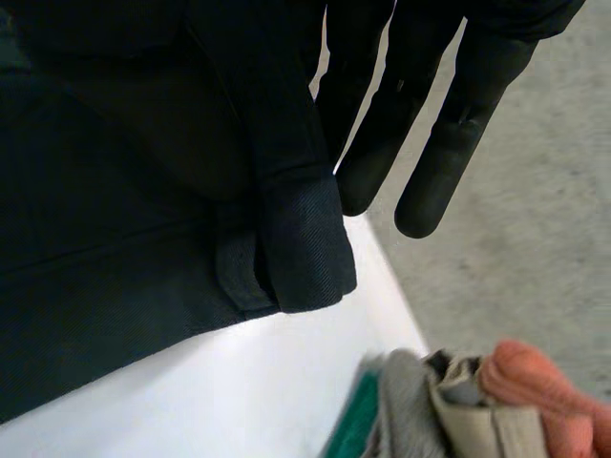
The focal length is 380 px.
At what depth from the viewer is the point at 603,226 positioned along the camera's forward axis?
0.491 metres

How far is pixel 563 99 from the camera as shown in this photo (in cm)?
48.7

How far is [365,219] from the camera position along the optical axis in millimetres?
613

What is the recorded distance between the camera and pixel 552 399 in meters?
0.228

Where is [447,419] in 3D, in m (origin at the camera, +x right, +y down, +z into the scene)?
(0.089, 0.119, 0.230)

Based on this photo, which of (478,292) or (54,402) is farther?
(478,292)

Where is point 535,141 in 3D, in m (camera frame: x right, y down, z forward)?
(0.317, -0.115, 0.507)

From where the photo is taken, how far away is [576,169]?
0.493 metres

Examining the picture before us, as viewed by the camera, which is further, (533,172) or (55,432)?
(533,172)

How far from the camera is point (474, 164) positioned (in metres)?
0.543

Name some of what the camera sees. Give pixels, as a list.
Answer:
- cloth (115, 191)

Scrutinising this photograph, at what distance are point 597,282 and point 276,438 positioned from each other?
19.46 inches

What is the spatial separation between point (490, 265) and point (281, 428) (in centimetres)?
43.0

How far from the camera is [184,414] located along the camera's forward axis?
0.652 feet

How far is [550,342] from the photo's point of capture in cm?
53.9

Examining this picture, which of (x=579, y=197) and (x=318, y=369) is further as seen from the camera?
(x=579, y=197)

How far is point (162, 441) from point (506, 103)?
55.4cm

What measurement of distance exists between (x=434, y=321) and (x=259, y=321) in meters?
0.416
